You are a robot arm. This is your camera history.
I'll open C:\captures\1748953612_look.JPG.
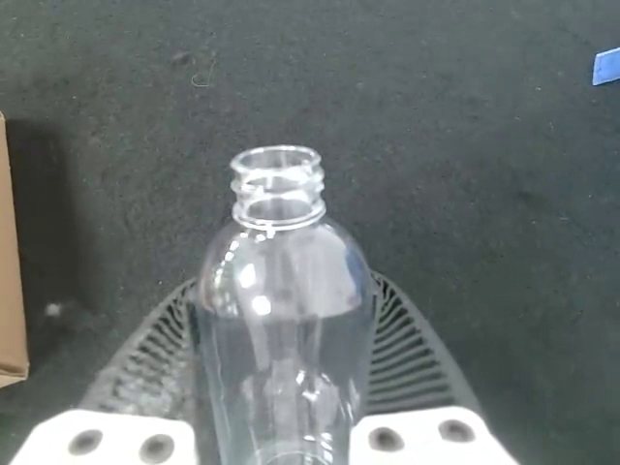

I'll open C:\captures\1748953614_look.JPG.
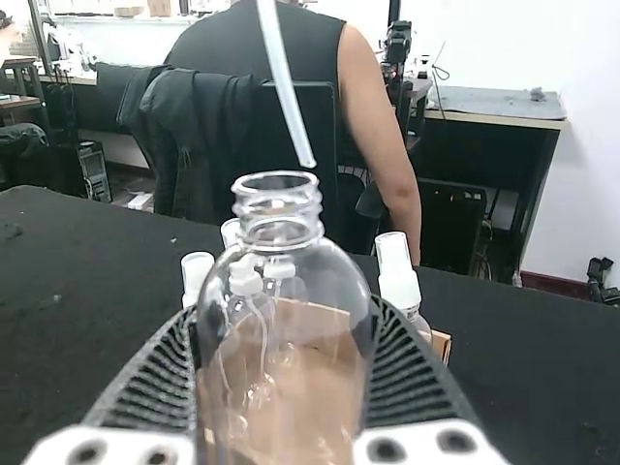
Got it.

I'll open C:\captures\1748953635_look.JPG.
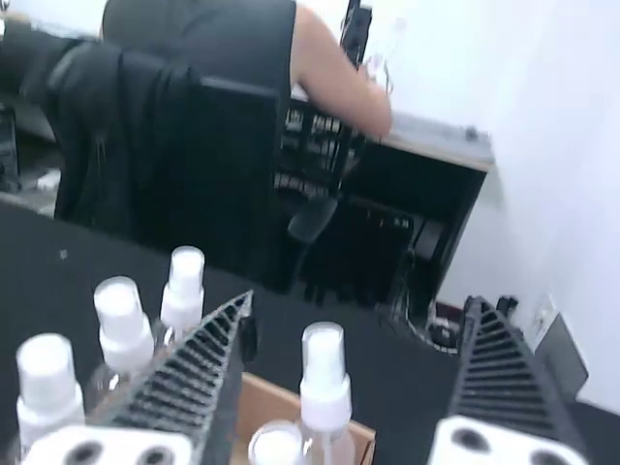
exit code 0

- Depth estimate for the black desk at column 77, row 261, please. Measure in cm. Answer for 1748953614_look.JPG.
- Roughly 48.1 centimetres from the viewpoint.
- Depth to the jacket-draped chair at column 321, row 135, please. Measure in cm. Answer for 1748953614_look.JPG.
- Looks like 75.4 centimetres.
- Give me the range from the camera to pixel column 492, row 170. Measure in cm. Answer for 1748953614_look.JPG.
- Roughly 171.3 centimetres from the viewpoint.
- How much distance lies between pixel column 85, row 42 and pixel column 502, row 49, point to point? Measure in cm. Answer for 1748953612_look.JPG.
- I get 25.5 centimetres.
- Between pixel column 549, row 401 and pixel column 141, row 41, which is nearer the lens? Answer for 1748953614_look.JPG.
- I'd say pixel column 549, row 401.
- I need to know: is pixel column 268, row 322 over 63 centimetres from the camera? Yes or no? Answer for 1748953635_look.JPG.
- No
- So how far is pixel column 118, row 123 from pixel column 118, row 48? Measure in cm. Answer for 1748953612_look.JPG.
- Looks like 5.6 centimetres.
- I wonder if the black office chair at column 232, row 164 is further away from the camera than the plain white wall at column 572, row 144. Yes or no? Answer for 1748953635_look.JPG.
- No
